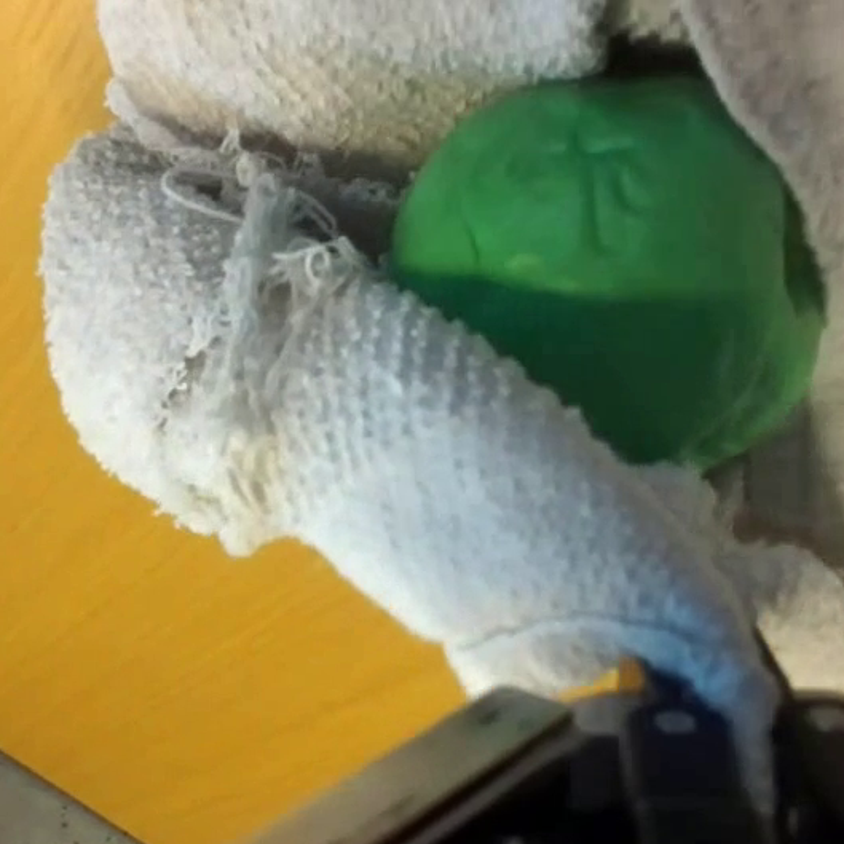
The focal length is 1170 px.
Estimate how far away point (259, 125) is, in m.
0.234
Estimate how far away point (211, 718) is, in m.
0.497
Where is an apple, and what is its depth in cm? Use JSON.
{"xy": [611, 267], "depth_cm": 18.8}
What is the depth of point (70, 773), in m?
0.591
